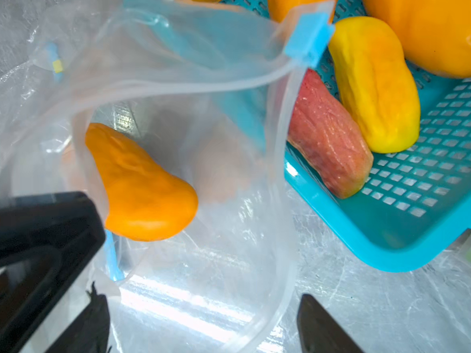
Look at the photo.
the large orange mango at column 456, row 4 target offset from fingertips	192 millimeters to the right, 93 millimeters up, 172 millimeters forward
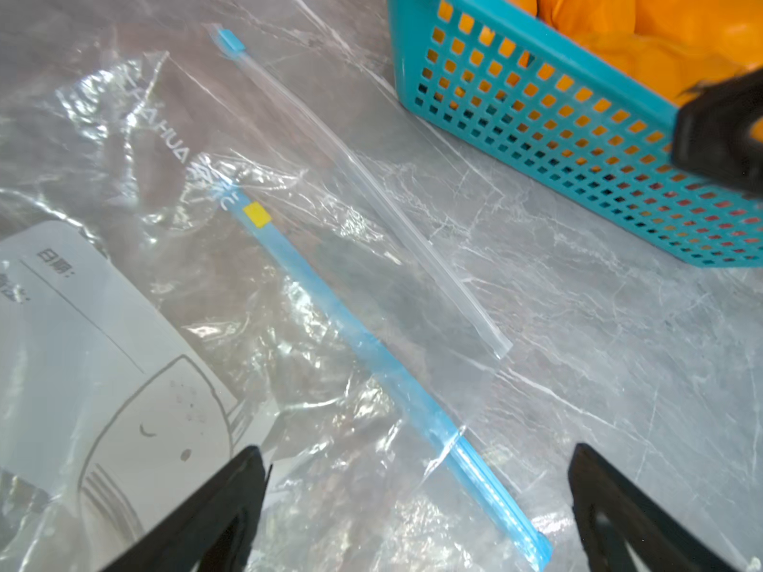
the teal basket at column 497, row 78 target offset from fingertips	40 millimeters to the right, 100 millimeters up, 127 millimeters forward
